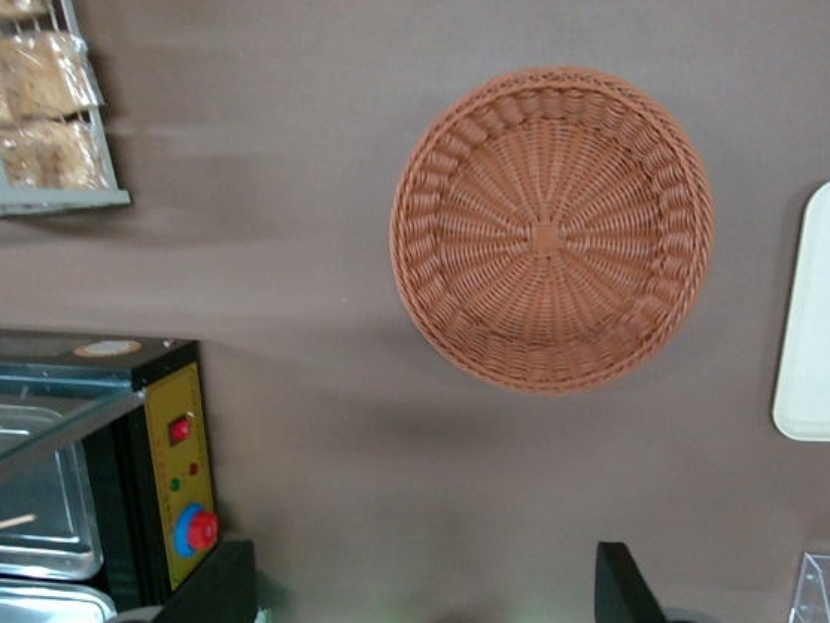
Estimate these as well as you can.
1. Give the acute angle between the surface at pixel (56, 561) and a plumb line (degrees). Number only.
69
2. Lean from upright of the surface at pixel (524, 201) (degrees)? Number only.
90
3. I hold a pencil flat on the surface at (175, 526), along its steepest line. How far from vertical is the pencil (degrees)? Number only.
2
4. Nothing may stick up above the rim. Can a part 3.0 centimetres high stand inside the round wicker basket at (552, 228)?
Yes.
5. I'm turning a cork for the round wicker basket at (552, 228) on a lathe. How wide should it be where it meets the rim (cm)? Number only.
27.6
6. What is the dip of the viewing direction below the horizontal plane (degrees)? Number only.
74
